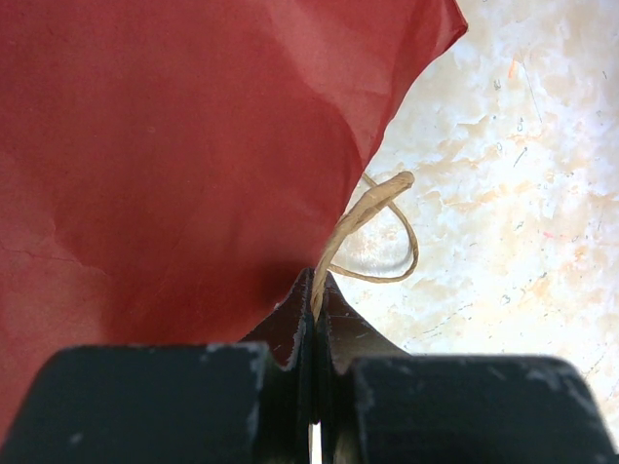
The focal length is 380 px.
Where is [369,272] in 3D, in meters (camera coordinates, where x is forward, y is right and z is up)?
(0.288, 0.046, -0.031)

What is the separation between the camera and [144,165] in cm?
17.7

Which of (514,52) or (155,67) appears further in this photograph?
(514,52)

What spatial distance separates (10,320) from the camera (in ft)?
0.610

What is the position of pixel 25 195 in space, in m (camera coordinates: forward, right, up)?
(0.172, -0.128, 0.016)

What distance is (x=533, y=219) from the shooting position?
12.41 inches

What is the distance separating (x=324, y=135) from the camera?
186 mm

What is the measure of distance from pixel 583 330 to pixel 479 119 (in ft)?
0.736

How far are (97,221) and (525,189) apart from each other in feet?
1.011

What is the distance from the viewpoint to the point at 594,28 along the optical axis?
302mm

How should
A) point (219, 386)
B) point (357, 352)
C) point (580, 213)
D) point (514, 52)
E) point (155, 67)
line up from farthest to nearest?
point (580, 213) → point (514, 52) → point (155, 67) → point (357, 352) → point (219, 386)

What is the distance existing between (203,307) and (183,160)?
0.070 meters

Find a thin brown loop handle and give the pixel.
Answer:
(367,213)

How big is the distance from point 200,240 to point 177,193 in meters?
0.024

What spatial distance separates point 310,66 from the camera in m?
0.177

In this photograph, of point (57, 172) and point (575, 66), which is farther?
point (575, 66)

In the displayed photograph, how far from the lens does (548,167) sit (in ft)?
1.020

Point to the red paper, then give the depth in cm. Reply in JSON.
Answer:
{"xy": [193, 143], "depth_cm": 17.8}

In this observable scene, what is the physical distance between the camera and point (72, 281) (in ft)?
0.590
